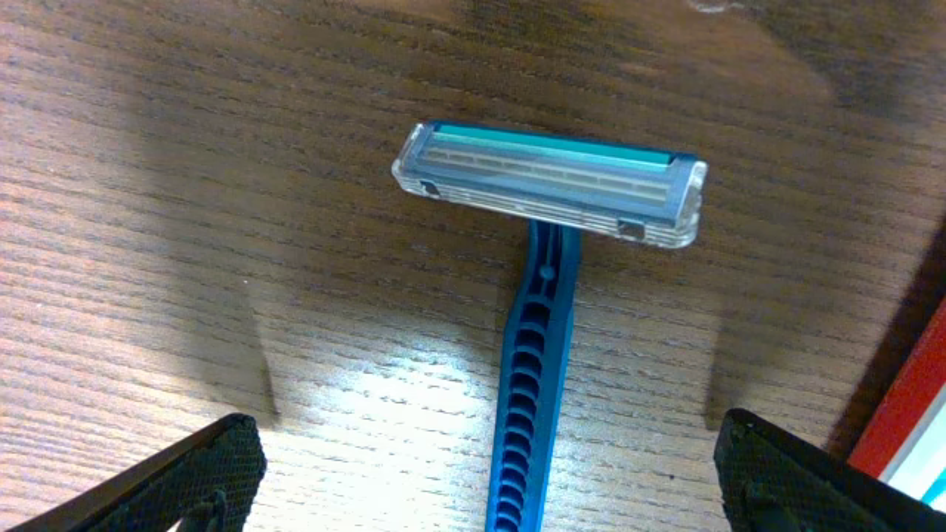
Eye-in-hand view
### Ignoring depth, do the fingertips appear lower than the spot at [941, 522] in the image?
no

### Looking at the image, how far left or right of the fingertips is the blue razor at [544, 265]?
0.013m right

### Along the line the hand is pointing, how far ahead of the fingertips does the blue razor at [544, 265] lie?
0.008m

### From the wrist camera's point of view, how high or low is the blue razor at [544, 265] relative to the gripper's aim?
0.034m up

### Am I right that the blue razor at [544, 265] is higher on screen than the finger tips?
yes

